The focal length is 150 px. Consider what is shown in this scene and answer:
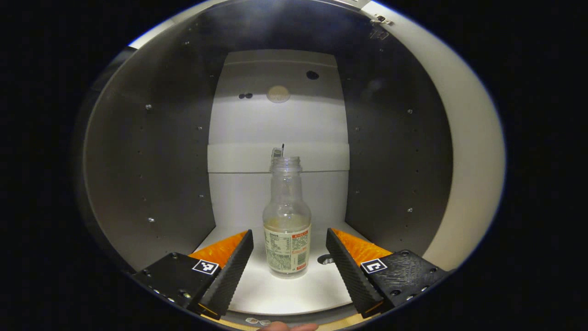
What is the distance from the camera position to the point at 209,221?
26.5 cm

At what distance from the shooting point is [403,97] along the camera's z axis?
0.480 ft

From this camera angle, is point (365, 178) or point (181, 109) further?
point (365, 178)

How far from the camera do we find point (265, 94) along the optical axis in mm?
306

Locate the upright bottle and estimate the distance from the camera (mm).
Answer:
(287,225), 142 mm

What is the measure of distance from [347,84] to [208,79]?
34.1cm

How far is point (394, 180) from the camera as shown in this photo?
0.186 m

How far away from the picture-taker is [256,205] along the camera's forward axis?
0.304 m

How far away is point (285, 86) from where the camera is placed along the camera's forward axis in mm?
312

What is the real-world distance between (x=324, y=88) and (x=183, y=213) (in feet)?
1.426

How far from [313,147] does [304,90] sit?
0.543 ft

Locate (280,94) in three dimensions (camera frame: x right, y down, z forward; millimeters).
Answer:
(-28, -197, 310)

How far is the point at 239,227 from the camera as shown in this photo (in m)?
0.299

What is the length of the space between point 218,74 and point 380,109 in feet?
1.304

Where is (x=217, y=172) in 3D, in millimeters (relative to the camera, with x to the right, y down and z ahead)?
(-164, 12, 292)

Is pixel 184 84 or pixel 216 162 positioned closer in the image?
pixel 184 84

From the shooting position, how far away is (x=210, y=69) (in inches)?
9.10

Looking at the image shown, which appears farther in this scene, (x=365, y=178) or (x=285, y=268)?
(x=365, y=178)
